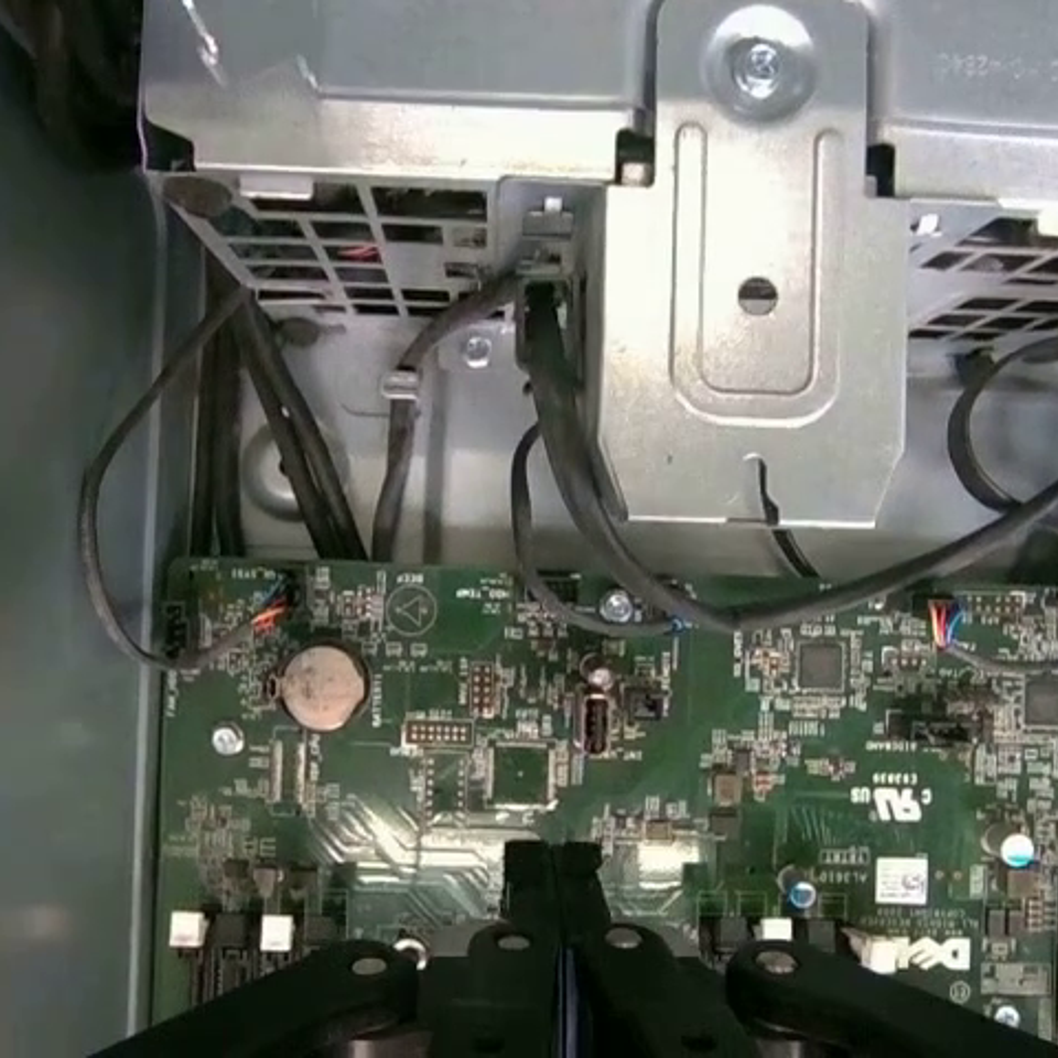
Planning a pinch grasp on the coin battery: how wide is it? Answer: ~0.8 inches
Next: the metal drive cage or the coin battery, which is closer to the camera? Answer: the metal drive cage
Length of the straight line joining the coin battery near (327, 686) and the metal drive cage near (748, 287)? Answer: ~5.1 inches
